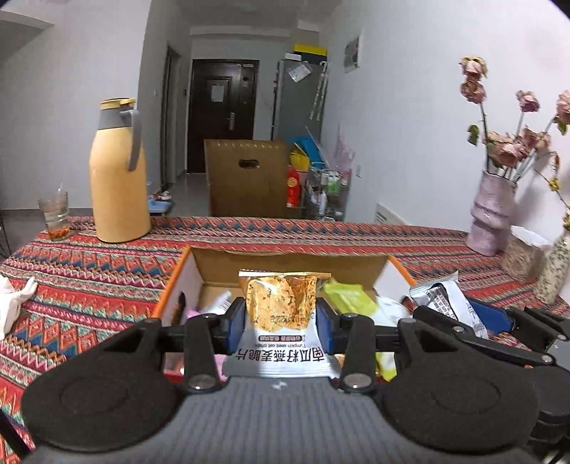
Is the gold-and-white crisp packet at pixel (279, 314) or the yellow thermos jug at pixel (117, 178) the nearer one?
The gold-and-white crisp packet is the nearer one.
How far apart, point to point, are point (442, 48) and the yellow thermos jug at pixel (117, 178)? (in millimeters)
I'd say 1408 mm.
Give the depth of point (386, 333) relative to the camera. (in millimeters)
About 93 mm from the camera.
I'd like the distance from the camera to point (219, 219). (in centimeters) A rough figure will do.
67 cm, roughly.
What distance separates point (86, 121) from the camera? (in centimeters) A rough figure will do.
That's 205 cm.
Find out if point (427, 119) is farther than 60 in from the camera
nope
